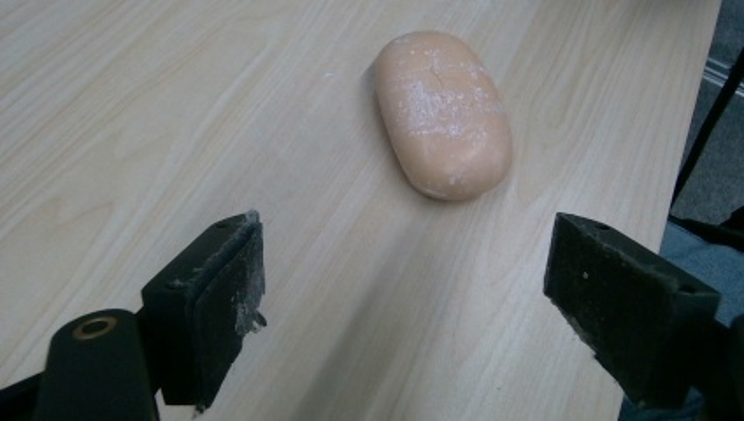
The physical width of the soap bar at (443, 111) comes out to 5.6 cm.
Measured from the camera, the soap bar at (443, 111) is 17.2 cm away.
